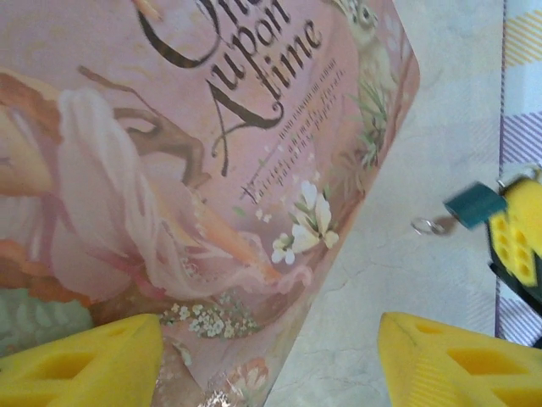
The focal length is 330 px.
### The padlock located at <474, 203> is how far from the camera?
[A] 48 millimeters
[B] 97 millimeters
[C] 195 millimeters
C

### Of the pink tin located at <211, 170> and pixel <445, 155>, which lies nearer to the camera?
[A] pixel <445, 155>
[B] the pink tin located at <211, 170>
B

### what depth is pixel <472, 365> at
[A] 71 millimeters
[B] 108 millimeters
[C] 165 millimeters
A

### What's the as-the-crow-flies distance from the padlock located at <474, 203> to pixel <162, 284>?
[A] 184 millimeters
[B] 460 millimeters
[C] 291 millimeters
[D] 727 millimeters
A

### what's the gap in depth from pixel <172, 346> to pixel <292, 125>
[A] 26 millimeters
[B] 15 millimeters
A

### depth from camera for pixel <162, 284>
[A] 246 millimeters
[B] 96 millimeters
[C] 394 millimeters
[D] 154 millimeters
B

